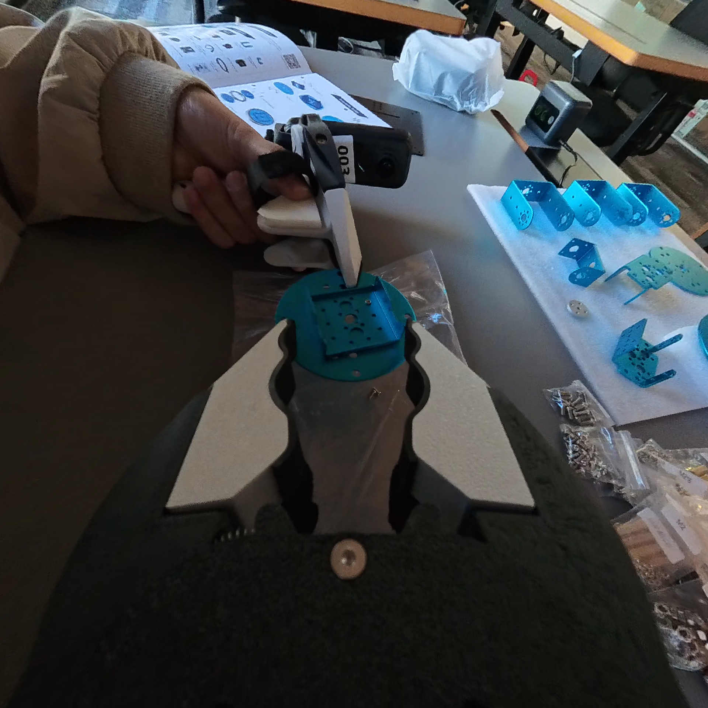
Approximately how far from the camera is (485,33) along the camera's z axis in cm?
201.8

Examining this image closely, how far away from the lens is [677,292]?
33.7 centimetres

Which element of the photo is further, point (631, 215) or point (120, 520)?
point (631, 215)

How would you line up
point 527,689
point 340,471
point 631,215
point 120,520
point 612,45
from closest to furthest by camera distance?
point 527,689, point 120,520, point 340,471, point 631,215, point 612,45

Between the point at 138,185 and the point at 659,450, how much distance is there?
17.35 inches

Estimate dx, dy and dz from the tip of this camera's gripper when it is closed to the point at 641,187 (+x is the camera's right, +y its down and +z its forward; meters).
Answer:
(0.397, -0.215, 0.257)

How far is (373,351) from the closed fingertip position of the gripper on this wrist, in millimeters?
19

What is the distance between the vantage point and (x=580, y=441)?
21.7 centimetres

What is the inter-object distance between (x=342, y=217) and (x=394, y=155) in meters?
0.126

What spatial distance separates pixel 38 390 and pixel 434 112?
23.51 inches

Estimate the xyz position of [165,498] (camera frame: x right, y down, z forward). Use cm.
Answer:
(-4.0, 3.0, 6.2)

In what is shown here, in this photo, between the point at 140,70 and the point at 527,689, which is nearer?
the point at 527,689

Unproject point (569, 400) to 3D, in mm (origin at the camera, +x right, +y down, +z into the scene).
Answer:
(172, 37, 237)

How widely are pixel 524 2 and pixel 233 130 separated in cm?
230.3

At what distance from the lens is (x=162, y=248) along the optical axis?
24.7cm

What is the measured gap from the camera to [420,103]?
0.481m

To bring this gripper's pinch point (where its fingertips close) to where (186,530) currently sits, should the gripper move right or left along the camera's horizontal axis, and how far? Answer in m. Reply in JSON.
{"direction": "left", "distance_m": 0.031}

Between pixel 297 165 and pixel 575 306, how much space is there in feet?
0.916

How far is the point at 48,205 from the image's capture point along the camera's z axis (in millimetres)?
223

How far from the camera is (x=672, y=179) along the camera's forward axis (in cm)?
246.1

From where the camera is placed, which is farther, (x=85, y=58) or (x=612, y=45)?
(x=612, y=45)

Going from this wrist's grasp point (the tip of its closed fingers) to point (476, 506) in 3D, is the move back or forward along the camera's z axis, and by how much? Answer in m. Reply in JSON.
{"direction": "back", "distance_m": 0.091}

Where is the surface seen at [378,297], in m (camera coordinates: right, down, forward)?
(0.015, -0.033, 0.176)

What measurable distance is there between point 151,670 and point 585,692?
0.055 meters

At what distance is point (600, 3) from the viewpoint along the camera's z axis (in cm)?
140.6

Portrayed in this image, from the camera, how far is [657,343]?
289 mm

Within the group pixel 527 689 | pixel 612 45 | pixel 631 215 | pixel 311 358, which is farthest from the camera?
pixel 612 45
